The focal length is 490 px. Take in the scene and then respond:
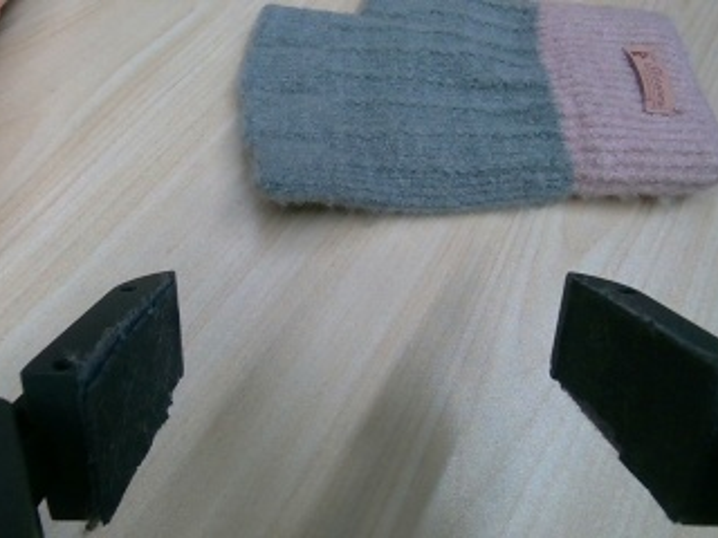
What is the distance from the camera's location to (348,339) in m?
0.133

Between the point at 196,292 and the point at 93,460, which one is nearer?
the point at 93,460

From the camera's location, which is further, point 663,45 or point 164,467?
point 663,45

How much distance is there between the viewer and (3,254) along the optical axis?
0.128 m

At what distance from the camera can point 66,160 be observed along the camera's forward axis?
0.144 metres

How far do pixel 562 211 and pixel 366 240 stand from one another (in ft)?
0.216

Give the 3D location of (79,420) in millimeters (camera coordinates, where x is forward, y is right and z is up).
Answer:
(59, -35, -19)

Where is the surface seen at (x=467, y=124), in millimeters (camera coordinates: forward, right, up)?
(158, 34, 46)

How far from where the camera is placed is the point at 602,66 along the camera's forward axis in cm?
17.1

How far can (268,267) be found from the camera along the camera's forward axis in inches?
5.45

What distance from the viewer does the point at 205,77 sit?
166 millimetres

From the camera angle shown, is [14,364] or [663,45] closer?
[14,364]

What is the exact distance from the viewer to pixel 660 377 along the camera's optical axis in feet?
0.238

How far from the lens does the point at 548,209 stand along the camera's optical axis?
0.531ft

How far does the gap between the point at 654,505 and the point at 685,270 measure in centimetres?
7.4

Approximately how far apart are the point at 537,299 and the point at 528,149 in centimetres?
4.7

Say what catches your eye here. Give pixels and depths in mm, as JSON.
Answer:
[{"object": "glove", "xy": [476, 106], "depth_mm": 162}]

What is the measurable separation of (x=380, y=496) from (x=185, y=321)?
6.7 centimetres
